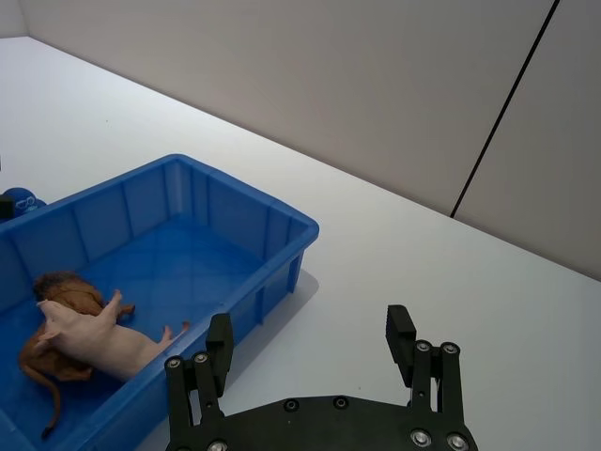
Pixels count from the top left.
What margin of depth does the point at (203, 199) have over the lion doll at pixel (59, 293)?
11.1 cm
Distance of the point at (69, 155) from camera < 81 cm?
Yes
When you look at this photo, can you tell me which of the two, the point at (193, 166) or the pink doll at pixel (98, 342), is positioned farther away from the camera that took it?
The point at (193, 166)
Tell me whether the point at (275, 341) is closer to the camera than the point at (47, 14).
Yes
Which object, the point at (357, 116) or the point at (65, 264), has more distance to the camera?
The point at (357, 116)
